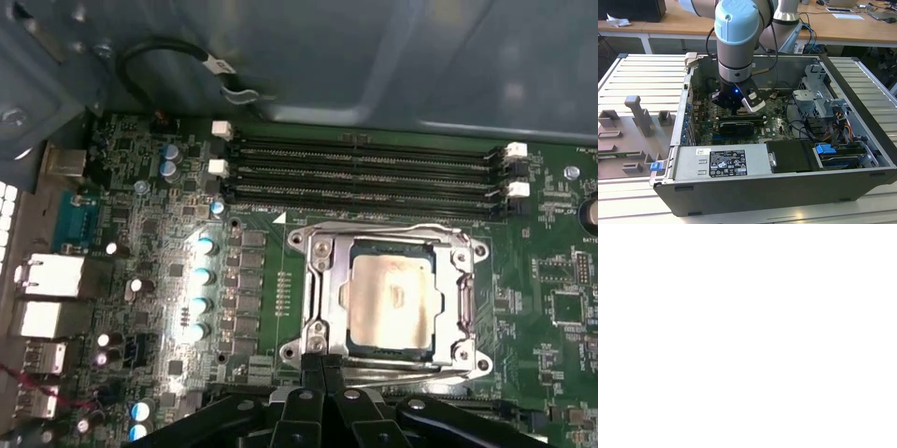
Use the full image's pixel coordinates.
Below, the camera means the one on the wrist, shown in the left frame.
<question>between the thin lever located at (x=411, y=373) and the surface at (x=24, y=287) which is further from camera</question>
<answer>The thin lever located at (x=411, y=373)</answer>
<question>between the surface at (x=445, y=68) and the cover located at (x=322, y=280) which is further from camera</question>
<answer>The cover located at (x=322, y=280)</answer>
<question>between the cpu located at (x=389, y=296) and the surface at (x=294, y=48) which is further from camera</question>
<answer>The cpu located at (x=389, y=296)</answer>
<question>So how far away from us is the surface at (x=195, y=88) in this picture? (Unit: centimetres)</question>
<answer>Roughly 17.5 cm</answer>
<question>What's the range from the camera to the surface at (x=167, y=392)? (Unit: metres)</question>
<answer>Roughly 0.172 m</answer>
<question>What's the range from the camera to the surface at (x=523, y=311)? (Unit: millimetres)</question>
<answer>Roughly 185 mm</answer>
